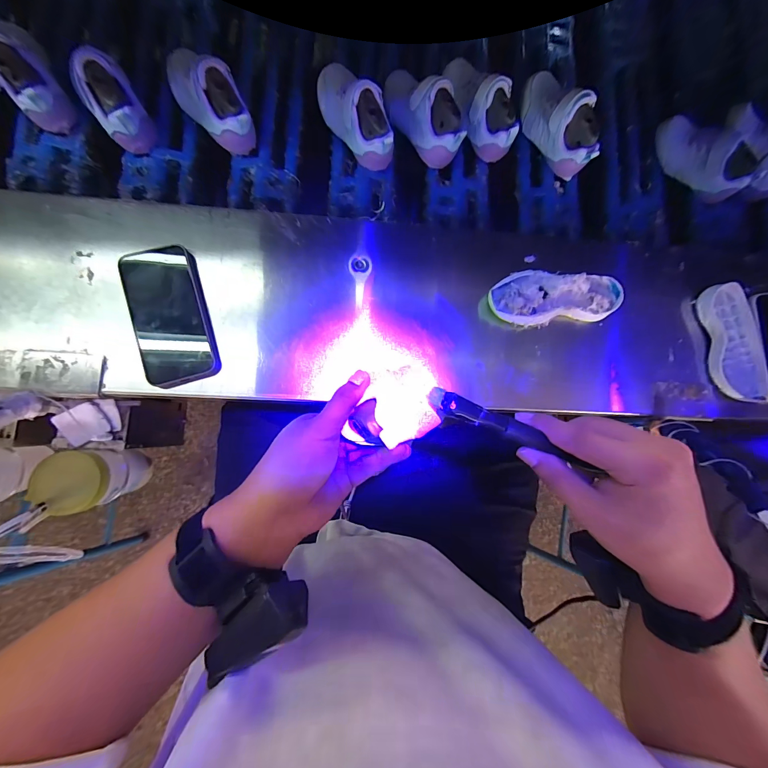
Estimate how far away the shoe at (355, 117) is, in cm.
45.9
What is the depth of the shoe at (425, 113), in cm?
46.8
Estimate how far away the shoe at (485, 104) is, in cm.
48.6
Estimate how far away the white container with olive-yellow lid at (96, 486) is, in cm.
45.8
